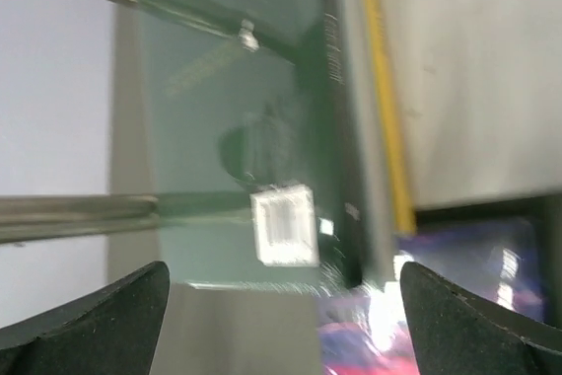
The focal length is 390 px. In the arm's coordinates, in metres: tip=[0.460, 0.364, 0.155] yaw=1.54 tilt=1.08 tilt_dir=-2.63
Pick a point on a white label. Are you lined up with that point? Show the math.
White label: pixel (286, 225)
Spot straight below the gripper: (312, 265)
Gap right in the image ≈ -0.013 m
Gap up in the image ≈ 0.016 m
Image right, in the arm's axes = (cos(yaw), sin(yaw)) = (cos(1.54), sin(1.54)) = (0.031, 1.000)
Image up, in the arm's axes = (-sin(yaw), cos(yaw)) = (-1.000, 0.031)
Move = gap right × image right + gap up × image up = -0.013 × (0.031, 1.000) + 0.016 × (-1.000, 0.031) = (-0.016, -0.013) m
Target = tip + move = (0.460, 0.364) + (-0.016, -0.013) = (0.444, 0.351) m
Length of the move = √((-0.016)² + (-0.013)²) = 0.021 m
Lined up (within 0.02 m)? 0.021 ≥ 0.02, so no
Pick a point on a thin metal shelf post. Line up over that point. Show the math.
Thin metal shelf post: pixel (68, 219)
Spot straight below the gripper: (312, 265)
Gap right in the image ≈ -0.139 m
Gap up in the image ≈ 0.017 m
Image right, in the arm's axes = (cos(yaw), sin(yaw)) = (cos(1.54), sin(1.54)) = (0.031, 1.000)
Image up, in the arm's axes = (-sin(yaw), cos(yaw)) = (-1.000, 0.031)
Move = gap right × image right + gap up × image up = -0.139 × (0.031, 1.000) + 0.017 × (-1.000, 0.031) = (-0.021, -0.138) m
Target = tip + move = (0.460, 0.364) + (-0.021, -0.138) = (0.439, 0.226) m
Length of the move = √((-0.021)² + (-0.138)²) = 0.140 m
Lined up before moving (within 0.02 m)? 0.140 ≥ 0.02, so no
